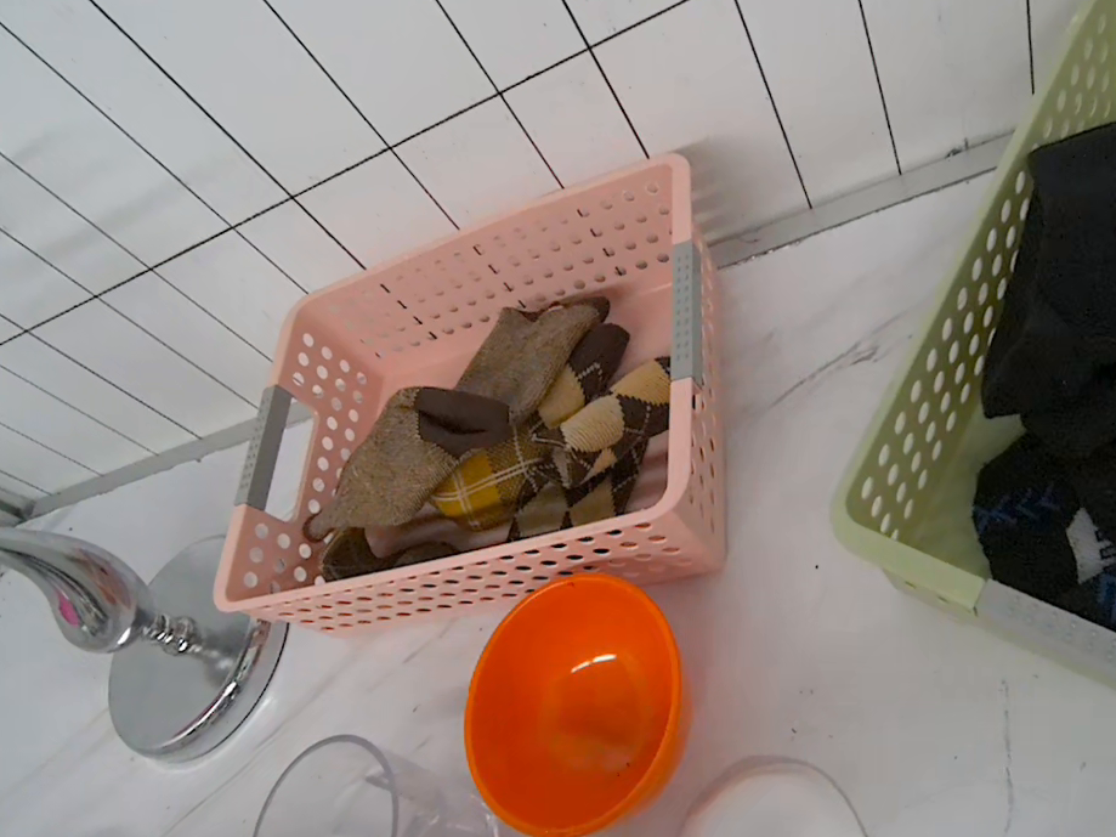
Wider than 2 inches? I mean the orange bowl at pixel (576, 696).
Yes
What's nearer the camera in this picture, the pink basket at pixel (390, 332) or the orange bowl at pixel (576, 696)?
orange bowl
